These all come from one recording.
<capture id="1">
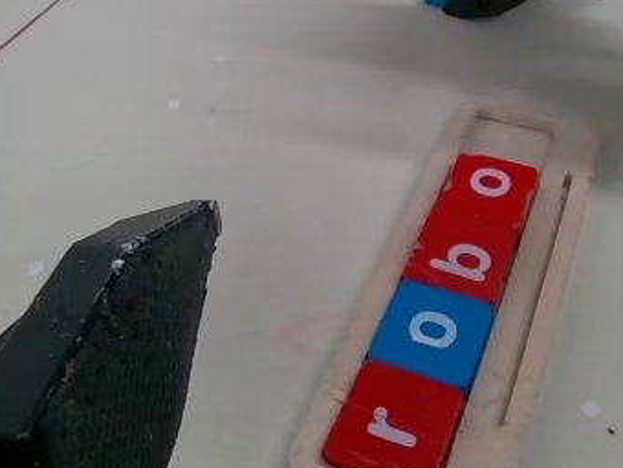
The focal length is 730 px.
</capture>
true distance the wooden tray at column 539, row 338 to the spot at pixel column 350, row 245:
0.068 m
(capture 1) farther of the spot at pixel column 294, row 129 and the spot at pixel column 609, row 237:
the spot at pixel column 294, row 129
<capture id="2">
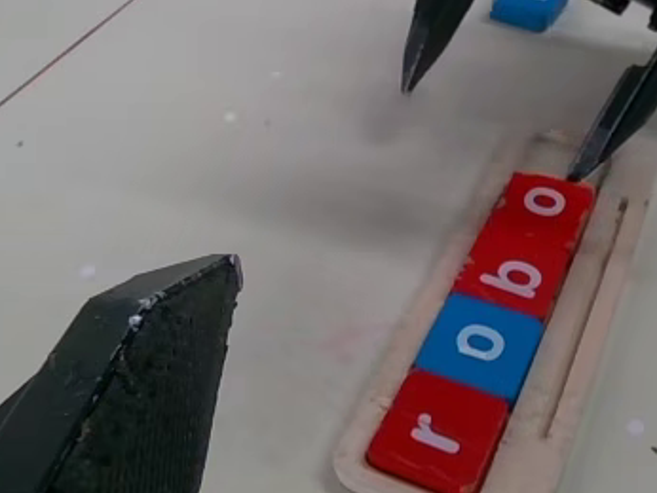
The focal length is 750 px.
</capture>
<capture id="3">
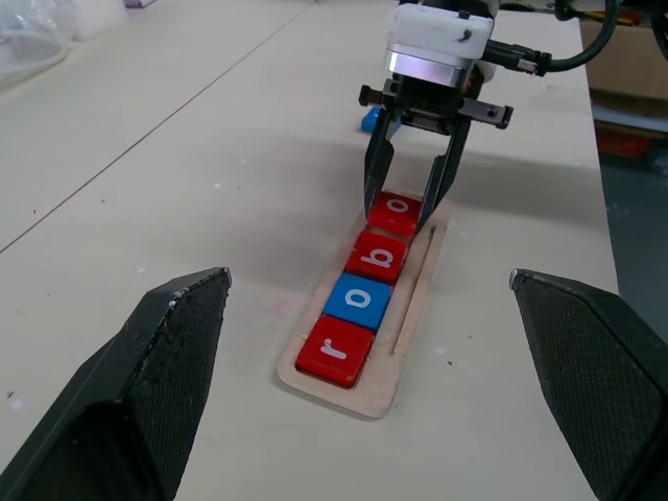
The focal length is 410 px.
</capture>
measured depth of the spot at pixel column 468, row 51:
0.181 m
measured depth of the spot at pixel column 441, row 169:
0.254 m
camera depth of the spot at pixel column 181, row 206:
0.283 m
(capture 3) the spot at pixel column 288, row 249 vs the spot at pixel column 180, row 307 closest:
the spot at pixel column 180, row 307
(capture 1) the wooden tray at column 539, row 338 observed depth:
0.215 m
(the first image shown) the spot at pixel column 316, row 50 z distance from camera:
0.318 m
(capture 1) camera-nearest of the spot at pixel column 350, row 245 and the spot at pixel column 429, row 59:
the spot at pixel column 350, row 245
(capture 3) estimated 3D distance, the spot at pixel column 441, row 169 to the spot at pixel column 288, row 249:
0.106 m
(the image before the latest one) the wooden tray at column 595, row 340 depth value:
0.222 m
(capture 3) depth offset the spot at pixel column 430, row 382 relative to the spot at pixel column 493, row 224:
-0.081 m
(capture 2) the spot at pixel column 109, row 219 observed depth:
0.271 m
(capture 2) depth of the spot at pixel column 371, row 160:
0.283 m
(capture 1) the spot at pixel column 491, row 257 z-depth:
0.233 m
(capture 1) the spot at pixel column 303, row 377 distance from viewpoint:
0.211 m
